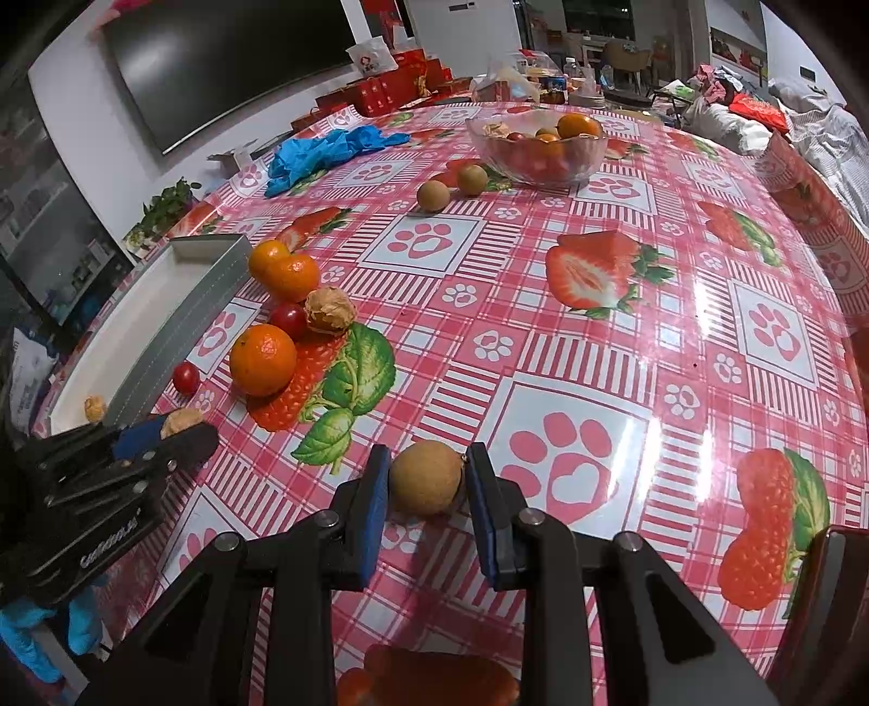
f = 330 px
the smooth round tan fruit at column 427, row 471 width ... 24 millimeters.
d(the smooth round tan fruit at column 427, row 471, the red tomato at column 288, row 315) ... 128 millimeters.
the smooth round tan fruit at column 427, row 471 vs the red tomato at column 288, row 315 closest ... The smooth round tan fruit.
